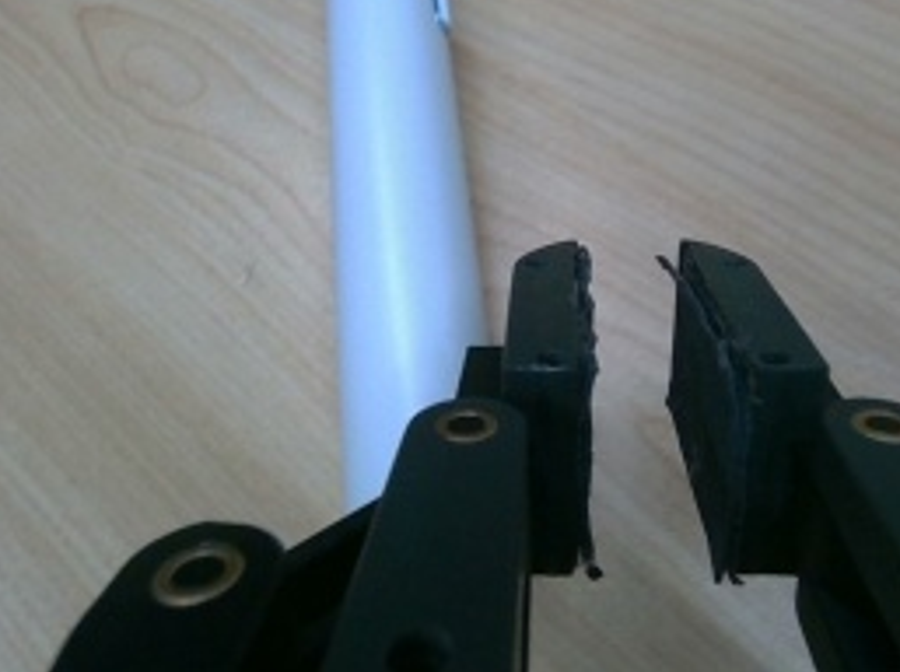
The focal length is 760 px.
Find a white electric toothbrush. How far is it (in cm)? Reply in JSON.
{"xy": [411, 320], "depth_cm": 12.9}
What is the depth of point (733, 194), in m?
0.15
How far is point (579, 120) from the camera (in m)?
0.16
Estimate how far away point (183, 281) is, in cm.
15.0
